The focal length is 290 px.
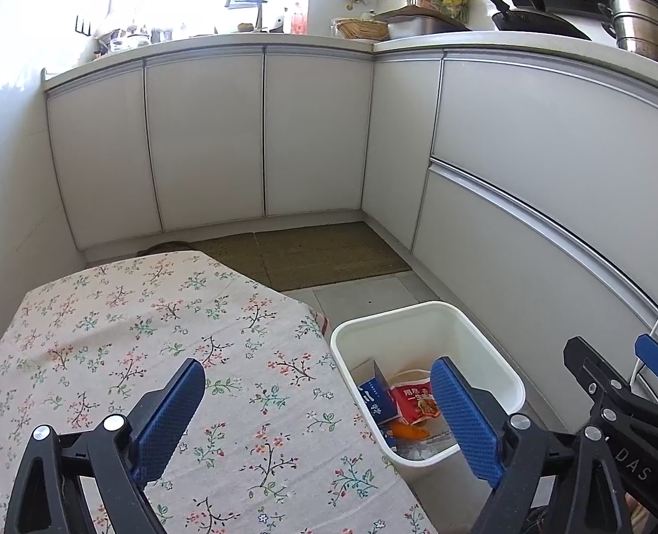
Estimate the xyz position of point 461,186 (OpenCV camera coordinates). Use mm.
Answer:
(328, -203, 666)

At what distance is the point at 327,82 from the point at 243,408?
1009 mm

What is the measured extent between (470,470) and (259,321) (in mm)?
494

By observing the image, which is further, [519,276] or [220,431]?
[519,276]

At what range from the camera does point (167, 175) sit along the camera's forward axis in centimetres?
87.0

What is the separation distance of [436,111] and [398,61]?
26.9 centimetres

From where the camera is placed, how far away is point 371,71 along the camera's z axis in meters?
0.91

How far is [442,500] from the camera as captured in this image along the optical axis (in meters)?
0.38

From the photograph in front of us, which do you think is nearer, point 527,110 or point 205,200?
point 527,110

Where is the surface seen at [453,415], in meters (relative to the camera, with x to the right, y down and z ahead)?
(0.043, 0.050, 0.086)

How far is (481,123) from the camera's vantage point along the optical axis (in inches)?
21.79

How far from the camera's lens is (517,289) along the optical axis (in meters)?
0.54

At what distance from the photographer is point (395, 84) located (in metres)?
0.82

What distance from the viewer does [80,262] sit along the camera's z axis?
86.7 cm

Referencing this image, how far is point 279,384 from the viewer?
1.025 feet

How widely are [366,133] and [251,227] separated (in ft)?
1.87

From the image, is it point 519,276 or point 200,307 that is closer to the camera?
point 200,307
